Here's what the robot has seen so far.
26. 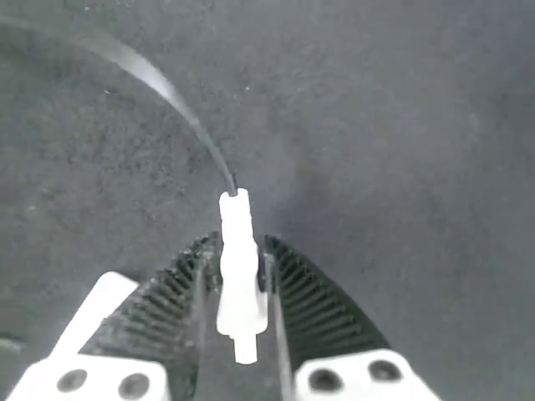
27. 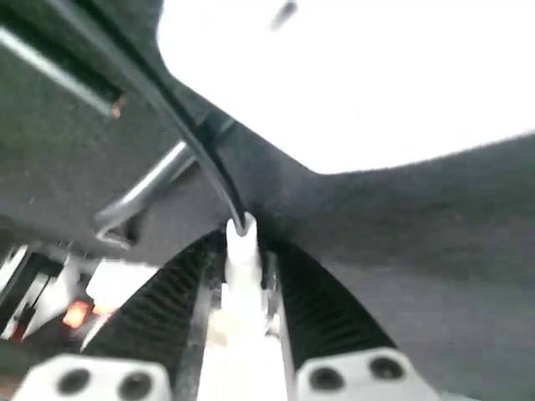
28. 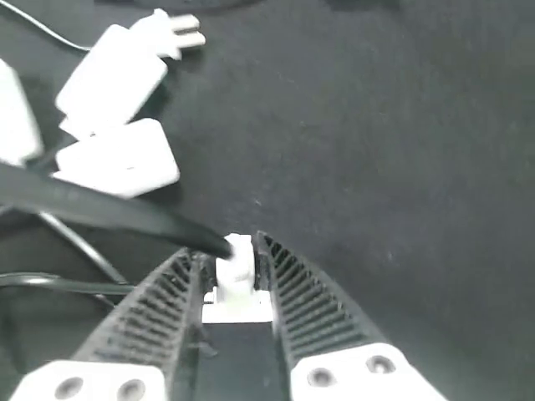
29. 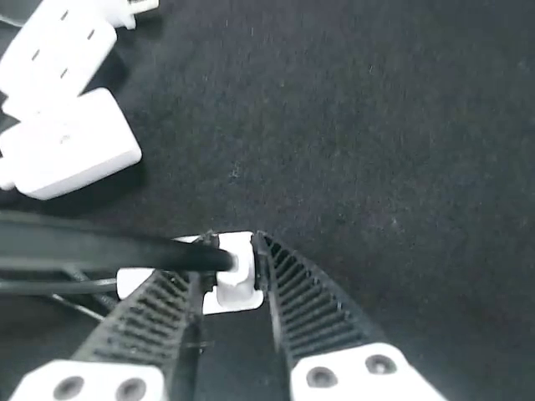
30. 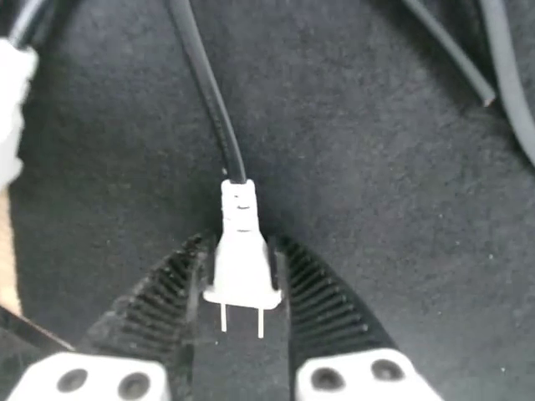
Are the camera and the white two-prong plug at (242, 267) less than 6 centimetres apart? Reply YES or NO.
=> NO.
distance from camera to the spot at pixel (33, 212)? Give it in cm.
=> About 11.6 centimetres.
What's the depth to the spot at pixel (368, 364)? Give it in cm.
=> About 7.6 centimetres.
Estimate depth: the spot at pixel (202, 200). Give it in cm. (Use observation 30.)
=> About 11.3 centimetres.
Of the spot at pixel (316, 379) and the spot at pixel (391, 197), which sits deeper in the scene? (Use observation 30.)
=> The spot at pixel (391, 197).
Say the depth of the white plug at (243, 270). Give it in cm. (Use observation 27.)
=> About 11.7 centimetres.
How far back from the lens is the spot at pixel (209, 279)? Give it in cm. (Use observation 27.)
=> About 11.2 centimetres.
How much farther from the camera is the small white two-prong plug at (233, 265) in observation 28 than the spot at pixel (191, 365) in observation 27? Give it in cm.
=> 3.1 centimetres.
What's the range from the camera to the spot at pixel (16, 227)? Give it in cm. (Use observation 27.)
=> About 20.3 centimetres.
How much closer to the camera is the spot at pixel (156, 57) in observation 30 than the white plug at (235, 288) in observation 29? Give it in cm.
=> 2.6 centimetres.
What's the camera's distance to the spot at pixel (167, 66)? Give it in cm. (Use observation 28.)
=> About 21.1 centimetres.
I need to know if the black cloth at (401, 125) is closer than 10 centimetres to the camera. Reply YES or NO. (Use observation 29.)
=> NO.
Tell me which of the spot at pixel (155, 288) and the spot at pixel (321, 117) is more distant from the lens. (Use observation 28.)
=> The spot at pixel (321, 117).
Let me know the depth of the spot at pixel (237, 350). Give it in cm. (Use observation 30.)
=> About 15.1 centimetres.
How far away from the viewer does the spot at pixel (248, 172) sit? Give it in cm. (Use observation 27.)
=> About 9.0 centimetres.
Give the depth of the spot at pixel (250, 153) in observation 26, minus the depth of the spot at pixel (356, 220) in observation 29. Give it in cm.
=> -3.2 centimetres.
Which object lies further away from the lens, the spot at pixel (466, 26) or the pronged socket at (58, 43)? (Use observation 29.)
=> The spot at pixel (466, 26).
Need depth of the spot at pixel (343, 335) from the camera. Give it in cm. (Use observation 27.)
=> About 8.8 centimetres.
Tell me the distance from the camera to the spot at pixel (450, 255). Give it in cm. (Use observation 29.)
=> About 17.4 centimetres.
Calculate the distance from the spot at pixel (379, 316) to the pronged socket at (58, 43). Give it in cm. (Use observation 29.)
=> About 17.8 centimetres.
